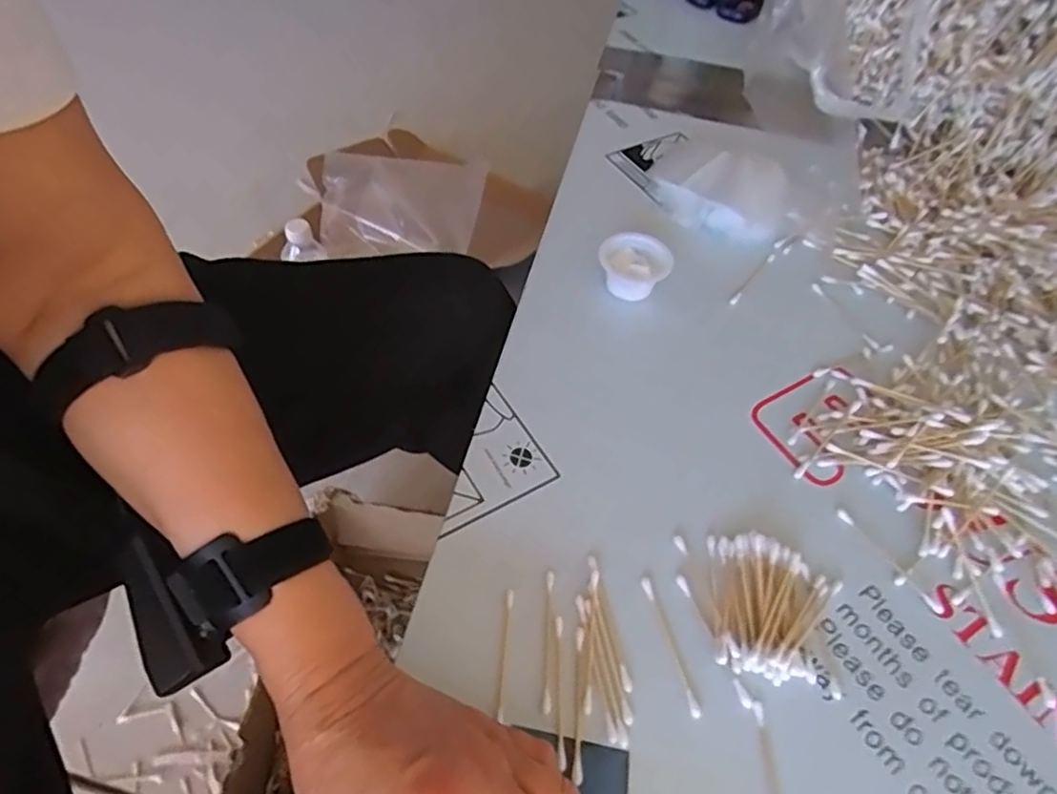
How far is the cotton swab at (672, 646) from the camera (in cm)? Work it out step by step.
Edge pixels: (644, 574), (699, 718)
True span ~ 8.1 cm
Span in pixels = sqrt((699 - 644)**2 + (718 - 574)**2) = 154 px
Focal length ~ 650 px
Distance from the camera = focal length * true span / span in pixels = 650 * 8.1 / 154 = 34.2 cm
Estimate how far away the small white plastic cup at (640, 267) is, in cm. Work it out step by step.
Edge pixels: (599, 261), (674, 261)
True span ~ 5.7 cm
Span in pixels = 674 - 599 = 75 px
Distance from the camera = focal length * true span / span in pixels = 650 * 5.7 / 75 = 49.4 cm
